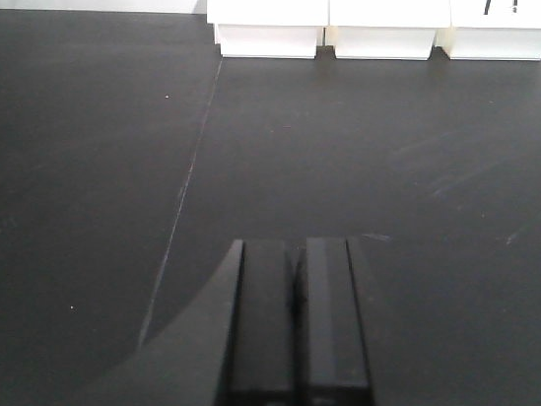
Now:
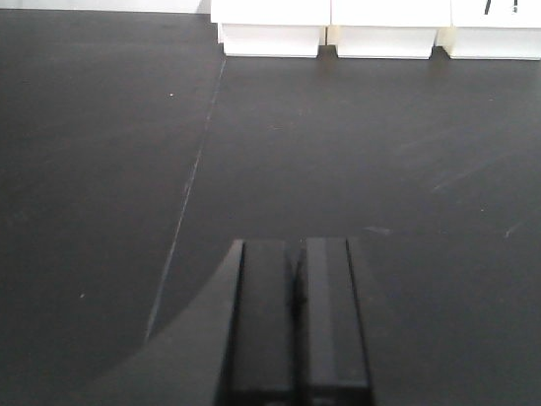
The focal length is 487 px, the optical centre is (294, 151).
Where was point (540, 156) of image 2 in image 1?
out of view
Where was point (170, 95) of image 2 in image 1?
[166, 97]
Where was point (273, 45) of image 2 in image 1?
[270, 46]
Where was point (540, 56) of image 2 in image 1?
[540, 57]
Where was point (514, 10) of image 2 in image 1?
[514, 10]
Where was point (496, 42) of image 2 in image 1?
[495, 43]
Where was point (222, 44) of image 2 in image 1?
[219, 45]
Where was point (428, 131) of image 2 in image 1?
[427, 134]
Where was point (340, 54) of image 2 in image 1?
[338, 55]
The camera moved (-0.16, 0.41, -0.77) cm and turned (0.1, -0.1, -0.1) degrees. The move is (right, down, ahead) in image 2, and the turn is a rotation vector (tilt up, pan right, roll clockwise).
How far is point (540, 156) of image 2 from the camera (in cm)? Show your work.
Same point in image 1: out of view, so can't triangulate
Estimated depth: about 46.5 cm
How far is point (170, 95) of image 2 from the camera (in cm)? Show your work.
Same point in image 1: (166, 97)
Lens distortion: small
Corrected for the turn = (166, 97) rotated by (-0.1, 0.1, 0.1) degrees = (167, 98)
Shift in x = 167 - 170 = -3 px, too small to triangulate
Estimated depth: about 56.3 cm
